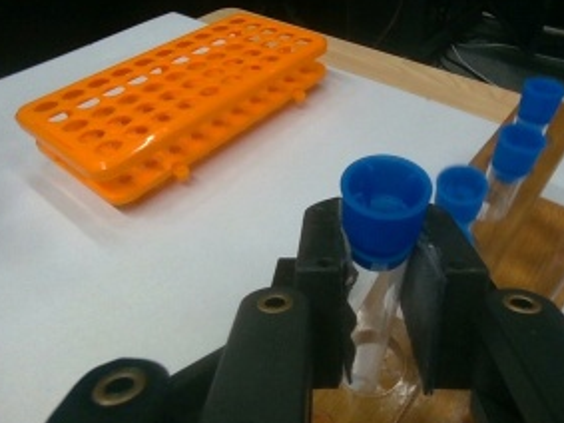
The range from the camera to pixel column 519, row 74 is 1626mm.
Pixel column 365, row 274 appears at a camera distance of 75mm.
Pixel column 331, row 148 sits 360mm from the camera.
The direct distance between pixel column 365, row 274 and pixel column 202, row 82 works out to 319mm.
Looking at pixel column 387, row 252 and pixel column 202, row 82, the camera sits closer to pixel column 387, row 252.
